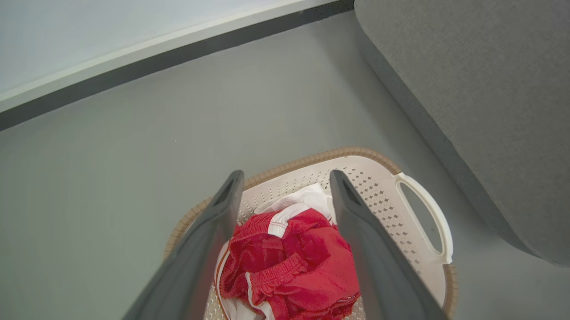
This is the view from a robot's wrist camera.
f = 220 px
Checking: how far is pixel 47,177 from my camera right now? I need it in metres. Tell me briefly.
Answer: Pixel 47,177 sits 0.367 meters from the camera.
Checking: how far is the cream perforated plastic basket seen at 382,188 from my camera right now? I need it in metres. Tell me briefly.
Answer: The cream perforated plastic basket seen at 382,188 sits 0.301 meters from the camera.
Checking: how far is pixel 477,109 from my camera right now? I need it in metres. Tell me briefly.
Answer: Pixel 477,109 sits 0.276 meters from the camera.
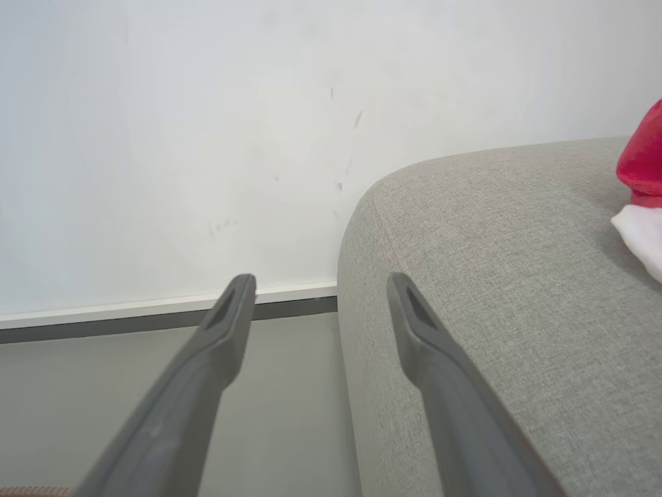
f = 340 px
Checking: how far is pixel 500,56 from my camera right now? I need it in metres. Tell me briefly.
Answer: Pixel 500,56 sits 0.430 meters from the camera.
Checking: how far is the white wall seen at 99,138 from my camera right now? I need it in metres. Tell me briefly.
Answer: The white wall seen at 99,138 sits 0.460 meters from the camera.
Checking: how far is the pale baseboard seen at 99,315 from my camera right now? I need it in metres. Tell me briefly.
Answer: The pale baseboard seen at 99,315 sits 0.609 meters from the camera.
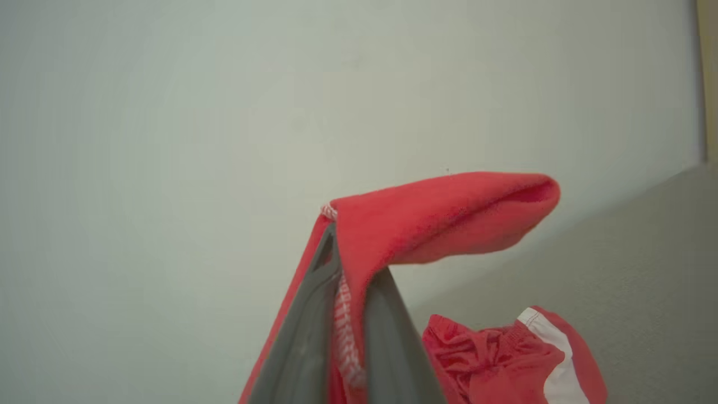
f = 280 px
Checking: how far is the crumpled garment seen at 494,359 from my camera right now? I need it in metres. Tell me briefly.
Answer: The crumpled garment seen at 494,359 sits 0.266 meters from the camera.
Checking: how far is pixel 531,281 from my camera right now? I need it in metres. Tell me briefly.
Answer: Pixel 531,281 sits 0.462 meters from the camera.
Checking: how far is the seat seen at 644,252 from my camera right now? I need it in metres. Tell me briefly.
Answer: The seat seen at 644,252 sits 0.389 meters from the camera.
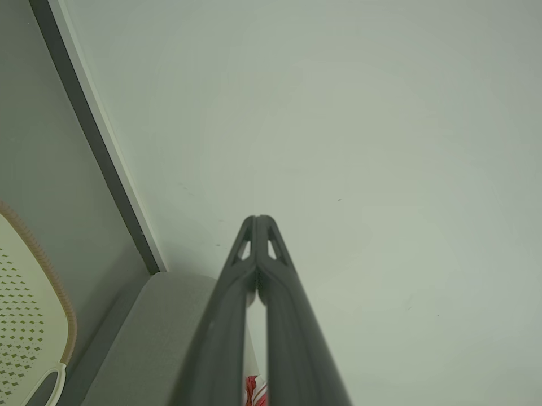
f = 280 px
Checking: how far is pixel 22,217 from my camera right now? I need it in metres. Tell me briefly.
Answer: Pixel 22,217 sits 0.466 meters from the camera.
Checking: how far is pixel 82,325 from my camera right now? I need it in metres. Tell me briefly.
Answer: Pixel 82,325 sits 0.585 meters from the camera.
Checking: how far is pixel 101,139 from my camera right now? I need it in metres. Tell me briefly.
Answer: Pixel 101,139 sits 0.614 meters from the camera.
